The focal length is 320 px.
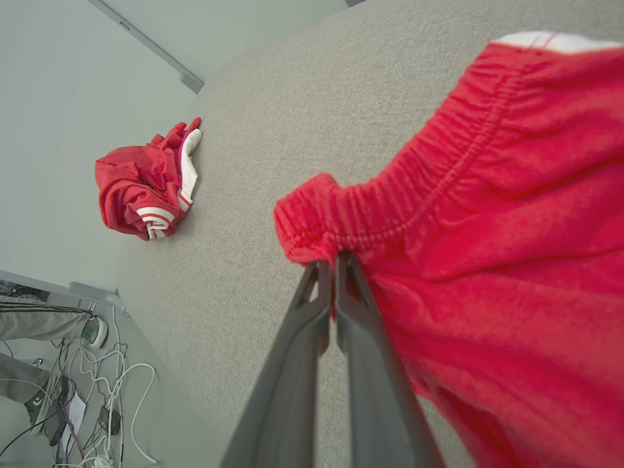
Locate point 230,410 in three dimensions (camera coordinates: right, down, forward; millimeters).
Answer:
(-62, 135, 245)

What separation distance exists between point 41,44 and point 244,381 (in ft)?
3.68

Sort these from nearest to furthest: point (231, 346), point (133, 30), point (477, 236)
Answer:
point (477, 236), point (231, 346), point (133, 30)

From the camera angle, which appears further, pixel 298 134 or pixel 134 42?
pixel 134 42

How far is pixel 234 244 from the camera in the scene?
0.922ft

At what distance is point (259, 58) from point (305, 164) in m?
0.26

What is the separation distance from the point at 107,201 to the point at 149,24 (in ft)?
3.23

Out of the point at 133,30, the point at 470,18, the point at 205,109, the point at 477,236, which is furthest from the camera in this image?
the point at 133,30

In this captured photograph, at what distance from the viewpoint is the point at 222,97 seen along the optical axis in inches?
17.75

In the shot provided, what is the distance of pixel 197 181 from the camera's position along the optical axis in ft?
1.26

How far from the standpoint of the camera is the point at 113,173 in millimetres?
368

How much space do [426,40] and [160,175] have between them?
0.32 m

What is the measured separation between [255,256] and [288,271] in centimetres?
4.3

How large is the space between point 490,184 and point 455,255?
0.098 feet

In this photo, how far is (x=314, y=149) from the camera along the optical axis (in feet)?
0.82

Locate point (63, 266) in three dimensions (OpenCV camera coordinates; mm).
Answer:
(-730, 95, 946)

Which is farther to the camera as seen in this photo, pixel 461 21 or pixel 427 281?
pixel 461 21

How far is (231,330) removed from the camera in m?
0.26

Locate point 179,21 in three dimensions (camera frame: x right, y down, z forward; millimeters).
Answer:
(-404, -647, 969)

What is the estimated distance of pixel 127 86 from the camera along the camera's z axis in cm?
105.9

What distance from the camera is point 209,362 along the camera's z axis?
0.896ft

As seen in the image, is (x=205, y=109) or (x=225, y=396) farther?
(x=205, y=109)

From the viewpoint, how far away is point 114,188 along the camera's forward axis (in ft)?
1.16
